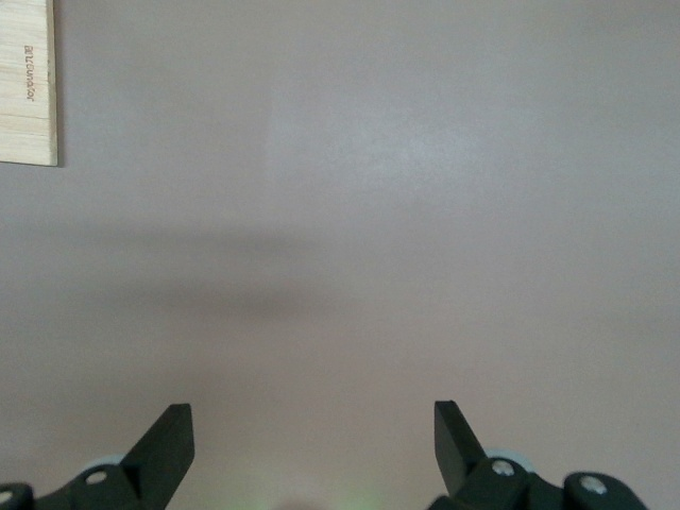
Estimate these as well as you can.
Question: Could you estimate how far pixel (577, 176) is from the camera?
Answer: 612 millimetres.

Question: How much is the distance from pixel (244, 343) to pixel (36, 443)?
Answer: 387 millimetres.

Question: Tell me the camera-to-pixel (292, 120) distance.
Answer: 587 millimetres.

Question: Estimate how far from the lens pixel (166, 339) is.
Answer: 642 millimetres.

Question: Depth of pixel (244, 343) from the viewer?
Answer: 646 millimetres.

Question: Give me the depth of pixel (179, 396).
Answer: 660 millimetres.

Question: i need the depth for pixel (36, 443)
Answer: 667 millimetres.

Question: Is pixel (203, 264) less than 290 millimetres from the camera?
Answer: Nope.

